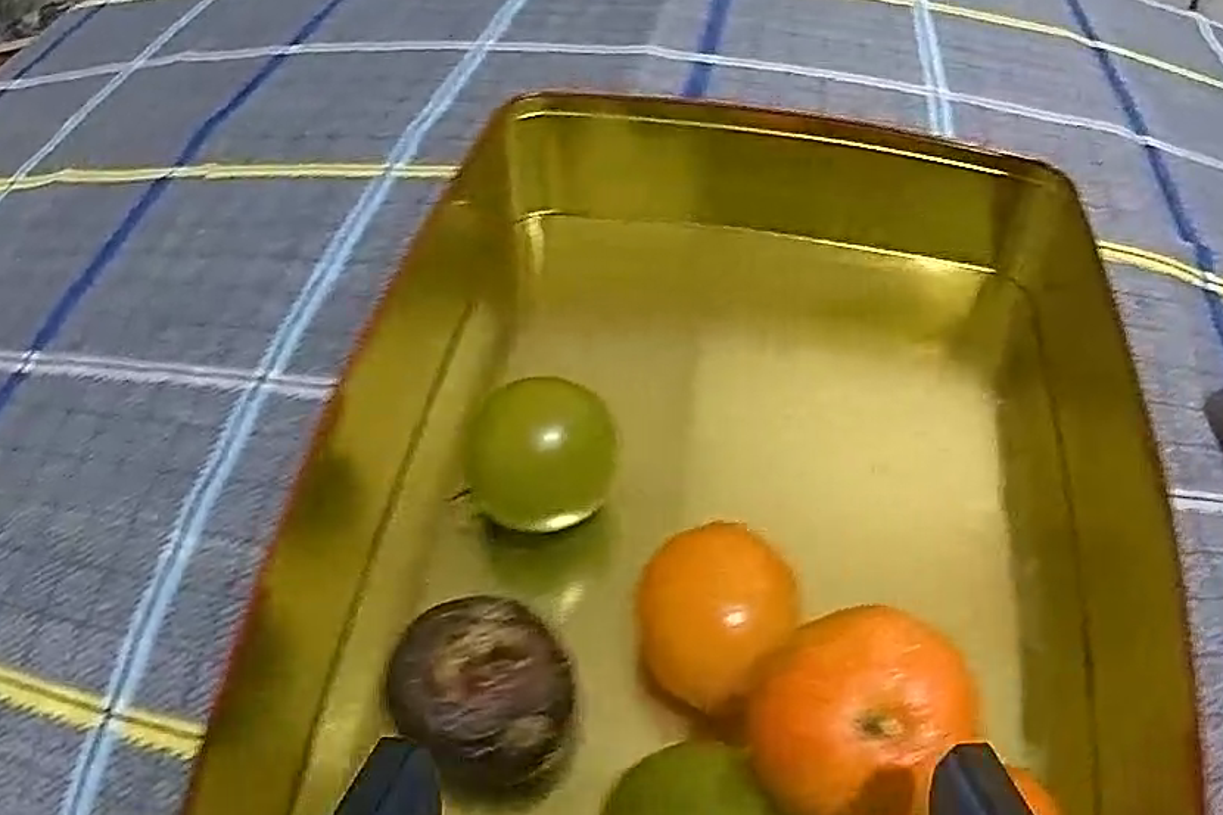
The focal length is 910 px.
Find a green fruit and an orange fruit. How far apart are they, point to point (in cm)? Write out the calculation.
Green fruit: pixel (541, 445), depth ~ 19.7 cm
Orange fruit: pixel (713, 599), depth ~ 17.7 cm
Gap across the image ~ 4.9 cm
Depth gap = 19.7 - 17.7 = 2.0 cm
Straight-line distance = sqrt(gap across the image**2 + depth gap**2) = sqrt(4.9**2 + 2.0**2) = 5.3 cm
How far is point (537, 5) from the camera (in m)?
0.399
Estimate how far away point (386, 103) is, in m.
0.341
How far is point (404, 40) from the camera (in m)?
0.376
